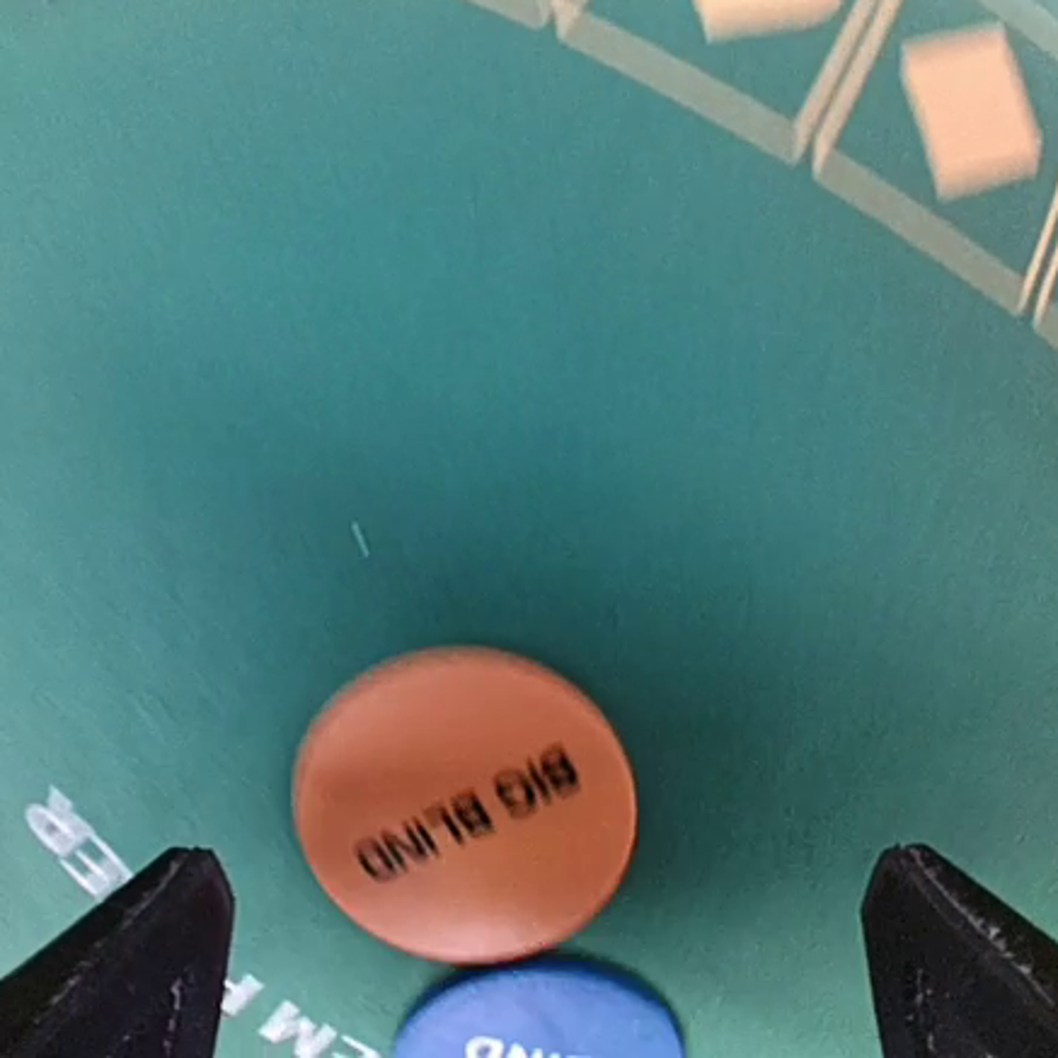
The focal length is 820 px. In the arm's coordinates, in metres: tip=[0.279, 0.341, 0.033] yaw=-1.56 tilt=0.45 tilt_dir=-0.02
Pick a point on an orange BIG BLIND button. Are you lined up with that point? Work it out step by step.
Orange BIG BLIND button: pixel (461, 790)
Spot straight below the gripper: (546, 858)
Gap right in the picture ≈ -0.012 m
Gap up in the picture ≈ 0.011 m
Picture right, in the arm's axes = (cos(yaw), sin(yaw)) = (cos(-1.56), sin(-1.56)) = (0.011, -1.000)
Picture up, in the arm's axes = (-sin(yaw), cos(yaw)) = (1.000, 0.011)
Move = gap right * picture right + gap up * picture up = -0.012 * (0.011, -1.000) + 0.011 * (1.000, 0.011) = (0.011, 0.012) m
Goal = tip + move = (0.279, 0.341) + (0.011, 0.012) = (0.290, 0.353) m
Length of the move = sqrt(0.011^2 + 0.012^2) = 0.016 m
Lined up (within 0.02 m)? 0.016 < 0.02, so yes
